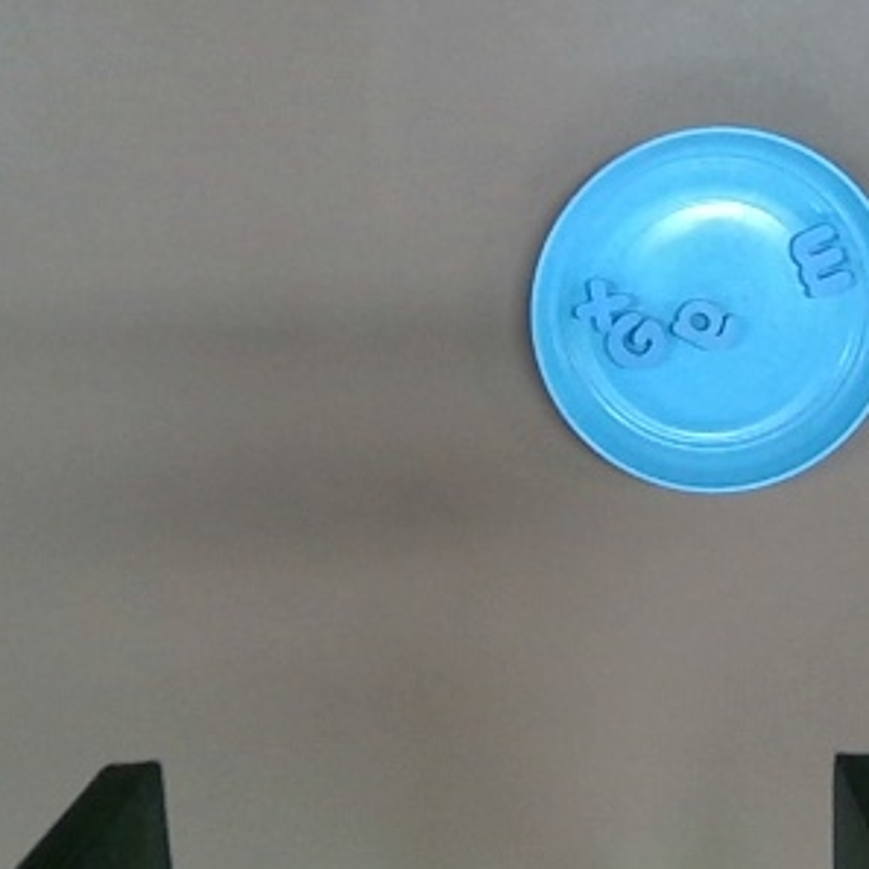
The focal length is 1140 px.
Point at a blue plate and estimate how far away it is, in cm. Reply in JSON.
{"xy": [721, 299], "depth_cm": 62.1}
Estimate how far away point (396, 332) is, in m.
0.635
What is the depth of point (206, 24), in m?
0.603
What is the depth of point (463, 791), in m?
0.694
